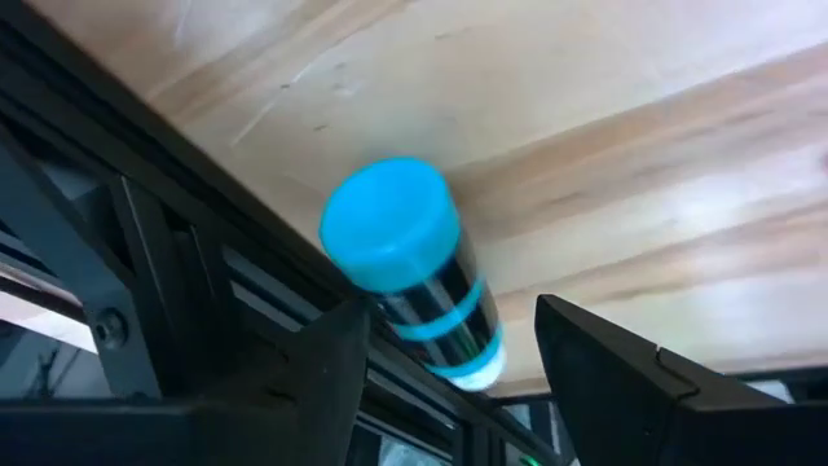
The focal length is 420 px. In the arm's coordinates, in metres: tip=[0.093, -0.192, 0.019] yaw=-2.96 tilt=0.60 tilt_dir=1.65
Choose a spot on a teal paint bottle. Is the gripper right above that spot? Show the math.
Teal paint bottle: at (412, 291)
Going straight down, the gripper lands at: (456, 311)
Error right in the picture ≈ -0.011 m
Error up in the picture ≈ 0.017 m
Picture right, in the arm's axes = (cos(yaw), sin(yaw)) = (cos(-2.96), sin(-2.96)) = (-0.984, -0.181)
Picture up, in the arm's axes = (-sin(yaw), cos(yaw)) = (0.181, -0.984)
Move = error right × picture right + error up × picture up = -0.011 × (-0.984, -0.181) + 0.017 × (0.181, -0.984) = (0.014, -0.015) m
Goal = tip + move = (0.093, -0.192) + (0.014, -0.015) = (0.107, -0.207) m
Length of the move = √(0.014² + (-0.015)²) = 0.021 m
Lined up (within 0.02 m)? 0.021 ≥ 0.02, so no
